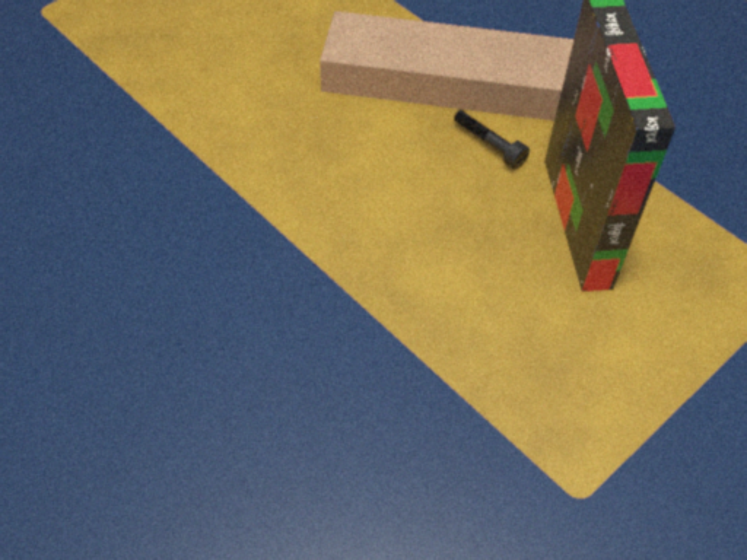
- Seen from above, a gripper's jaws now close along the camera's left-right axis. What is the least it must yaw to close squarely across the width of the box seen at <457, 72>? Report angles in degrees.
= 82
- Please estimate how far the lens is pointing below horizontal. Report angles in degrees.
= 54
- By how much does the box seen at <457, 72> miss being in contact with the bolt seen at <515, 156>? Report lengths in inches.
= 0.6
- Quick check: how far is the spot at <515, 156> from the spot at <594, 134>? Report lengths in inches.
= 4.8
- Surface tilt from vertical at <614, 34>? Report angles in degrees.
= 90
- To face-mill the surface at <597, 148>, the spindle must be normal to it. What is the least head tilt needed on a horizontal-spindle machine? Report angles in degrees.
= 0
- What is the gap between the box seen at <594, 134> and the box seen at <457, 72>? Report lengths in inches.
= 1.8
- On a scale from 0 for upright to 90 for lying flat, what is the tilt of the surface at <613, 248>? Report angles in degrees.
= 0
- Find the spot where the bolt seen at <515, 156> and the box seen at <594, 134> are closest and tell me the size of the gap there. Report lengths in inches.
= 0.6
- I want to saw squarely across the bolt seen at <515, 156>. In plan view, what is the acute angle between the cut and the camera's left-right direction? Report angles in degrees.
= 47
